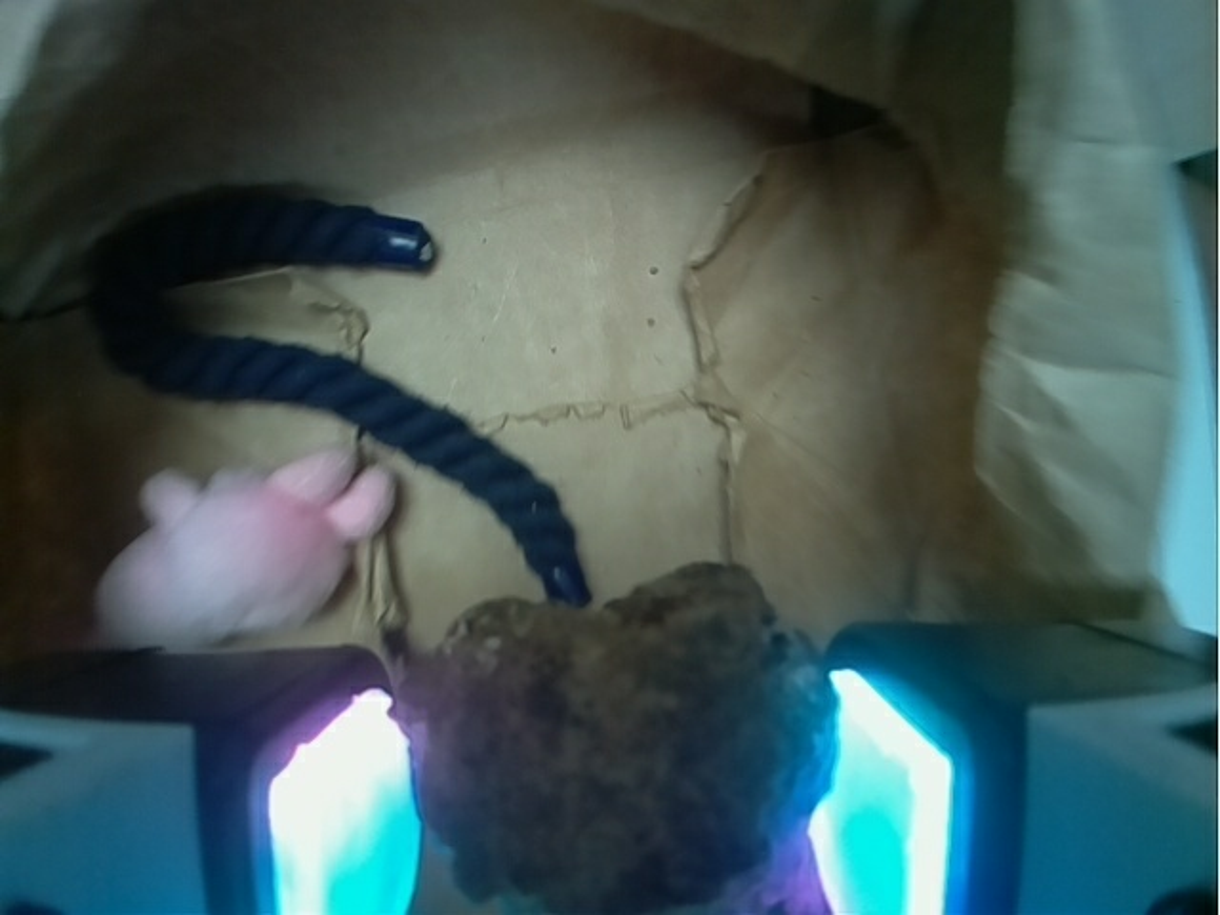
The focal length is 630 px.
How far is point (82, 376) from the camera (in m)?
0.17
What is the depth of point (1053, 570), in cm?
9.9
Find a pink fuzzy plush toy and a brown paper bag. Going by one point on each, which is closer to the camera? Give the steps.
Pink fuzzy plush toy: at (239, 544), depth: about 14.9 cm
Brown paper bag: at (839, 382), depth: about 18.4 cm
Comparison: 14.9 < 18.4
Closer to the camera: pink fuzzy plush toy
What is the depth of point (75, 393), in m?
0.18
